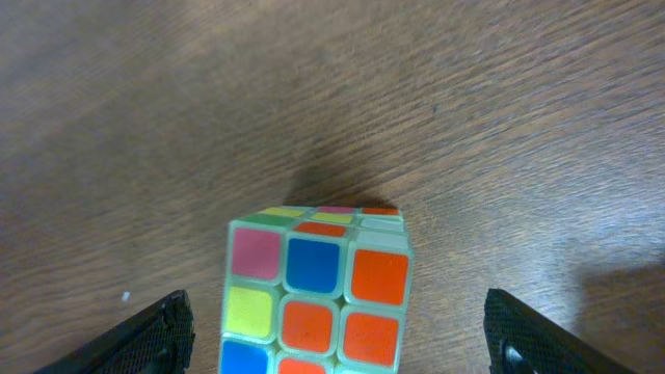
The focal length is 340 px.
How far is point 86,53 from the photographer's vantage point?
172mm

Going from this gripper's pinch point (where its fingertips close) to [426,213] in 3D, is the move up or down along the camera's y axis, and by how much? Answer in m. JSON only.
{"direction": "up", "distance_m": 0.023}

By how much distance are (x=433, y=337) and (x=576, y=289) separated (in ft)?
0.204

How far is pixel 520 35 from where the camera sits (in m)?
0.134

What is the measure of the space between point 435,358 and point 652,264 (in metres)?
0.095

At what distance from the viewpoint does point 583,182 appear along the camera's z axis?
134 mm

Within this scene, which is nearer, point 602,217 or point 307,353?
point 307,353

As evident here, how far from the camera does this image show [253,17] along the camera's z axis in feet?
0.503

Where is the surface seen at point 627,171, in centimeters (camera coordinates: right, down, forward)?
(11.7, -0.5, 13.1)

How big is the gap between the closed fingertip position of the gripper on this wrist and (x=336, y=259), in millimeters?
14

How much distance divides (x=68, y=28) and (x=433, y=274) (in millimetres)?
219

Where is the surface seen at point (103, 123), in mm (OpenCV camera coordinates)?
(-117, -33, 174)

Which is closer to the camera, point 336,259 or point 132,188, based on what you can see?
point 336,259

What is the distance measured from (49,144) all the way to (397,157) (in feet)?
0.607

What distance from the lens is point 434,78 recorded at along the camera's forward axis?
141 millimetres

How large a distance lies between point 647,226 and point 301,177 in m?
0.142

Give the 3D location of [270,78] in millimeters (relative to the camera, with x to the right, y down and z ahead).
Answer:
(-27, -49, 154)

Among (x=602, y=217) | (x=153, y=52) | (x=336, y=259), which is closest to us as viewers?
(x=336, y=259)

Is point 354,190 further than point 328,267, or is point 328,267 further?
point 354,190

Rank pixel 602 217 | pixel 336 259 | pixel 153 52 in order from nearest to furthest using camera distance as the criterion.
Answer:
pixel 336 259, pixel 602 217, pixel 153 52

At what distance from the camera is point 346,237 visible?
0.101 meters

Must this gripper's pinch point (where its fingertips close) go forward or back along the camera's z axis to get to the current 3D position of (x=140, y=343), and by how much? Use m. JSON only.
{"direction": "back", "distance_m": 0.023}

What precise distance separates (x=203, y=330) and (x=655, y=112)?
221mm

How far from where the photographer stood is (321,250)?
0.098 metres

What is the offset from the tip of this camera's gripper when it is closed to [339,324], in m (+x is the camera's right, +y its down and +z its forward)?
(0.003, 0.006, 0.004)

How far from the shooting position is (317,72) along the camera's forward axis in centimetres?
15.0

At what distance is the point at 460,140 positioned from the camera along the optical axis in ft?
0.464
